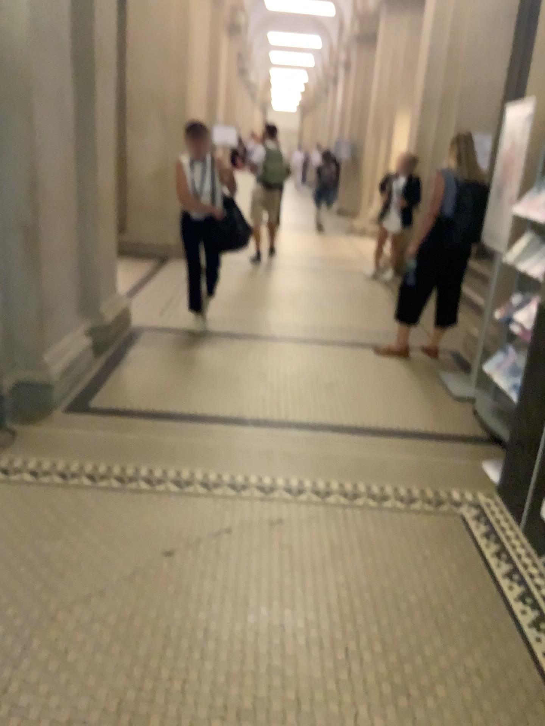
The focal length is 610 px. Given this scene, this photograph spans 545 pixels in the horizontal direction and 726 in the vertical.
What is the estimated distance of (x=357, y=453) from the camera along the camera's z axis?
3172mm

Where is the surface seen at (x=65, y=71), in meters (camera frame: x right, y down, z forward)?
(-1.06, -1.46, 3.15)

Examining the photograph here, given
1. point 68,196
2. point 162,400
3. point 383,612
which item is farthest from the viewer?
point 162,400

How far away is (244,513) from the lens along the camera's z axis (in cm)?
257

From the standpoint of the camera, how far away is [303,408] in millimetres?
3650

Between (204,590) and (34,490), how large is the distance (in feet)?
3.16

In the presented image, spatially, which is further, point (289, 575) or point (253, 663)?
point (289, 575)

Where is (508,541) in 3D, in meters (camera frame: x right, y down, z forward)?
(0.96, 0.76, 2.49)

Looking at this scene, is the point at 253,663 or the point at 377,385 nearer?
the point at 253,663

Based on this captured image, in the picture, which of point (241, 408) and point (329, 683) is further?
point (241, 408)

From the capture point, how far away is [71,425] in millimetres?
3250

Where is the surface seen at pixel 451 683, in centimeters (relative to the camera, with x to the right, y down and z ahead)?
(52, 95, 178)

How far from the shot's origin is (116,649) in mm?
1815

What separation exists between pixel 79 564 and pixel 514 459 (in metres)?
1.89

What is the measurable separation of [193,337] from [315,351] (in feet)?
3.16

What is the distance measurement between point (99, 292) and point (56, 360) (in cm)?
95

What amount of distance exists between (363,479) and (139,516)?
1.06 metres

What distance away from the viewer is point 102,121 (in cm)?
412

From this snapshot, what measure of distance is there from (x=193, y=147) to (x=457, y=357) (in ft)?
8.34

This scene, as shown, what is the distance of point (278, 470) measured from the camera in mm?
2938

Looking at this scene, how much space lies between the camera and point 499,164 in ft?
12.3

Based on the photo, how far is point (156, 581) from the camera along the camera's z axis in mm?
2119

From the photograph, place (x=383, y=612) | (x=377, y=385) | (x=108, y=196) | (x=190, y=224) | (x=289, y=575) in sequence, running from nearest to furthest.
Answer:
(x=383, y=612)
(x=289, y=575)
(x=377, y=385)
(x=108, y=196)
(x=190, y=224)
